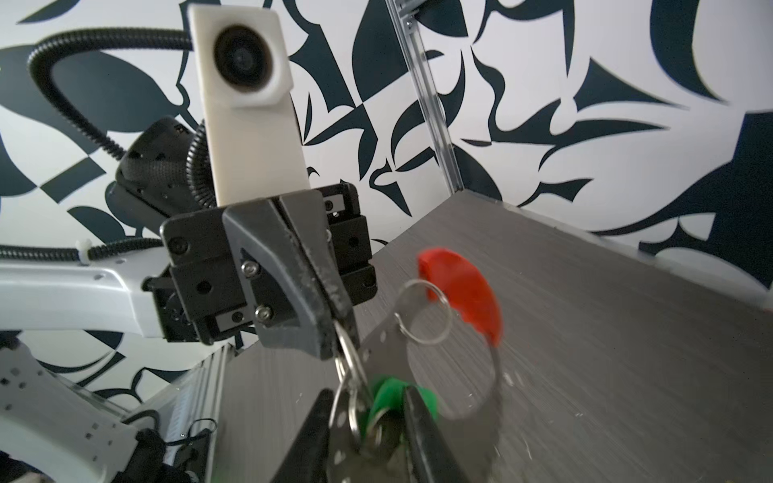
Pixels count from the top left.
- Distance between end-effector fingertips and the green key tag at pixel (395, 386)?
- ~0.6 in
